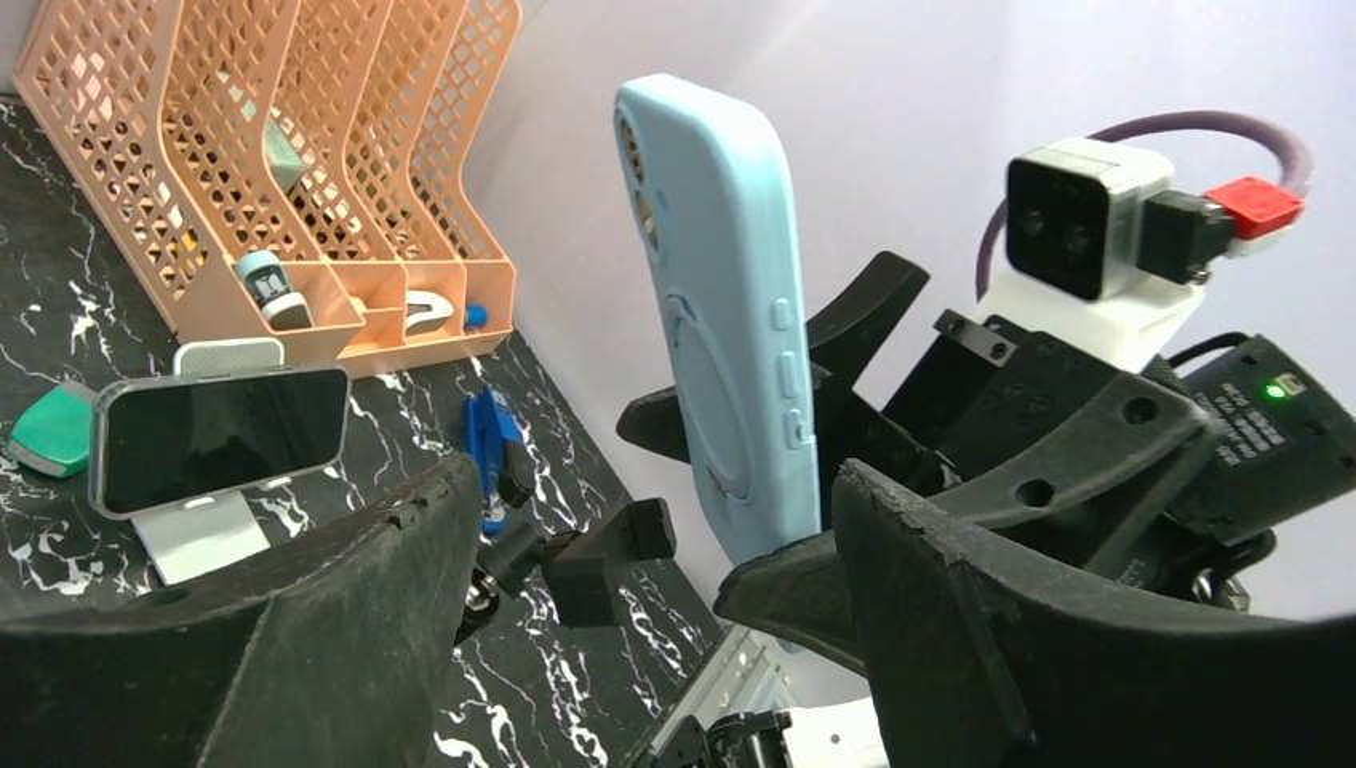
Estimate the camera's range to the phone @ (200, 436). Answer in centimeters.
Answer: 38.6 centimeters
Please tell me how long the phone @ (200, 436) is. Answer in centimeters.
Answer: 14.9 centimeters
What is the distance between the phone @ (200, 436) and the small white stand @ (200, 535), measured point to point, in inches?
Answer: 3.6 inches
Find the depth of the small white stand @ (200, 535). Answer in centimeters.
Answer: 43.8 centimeters
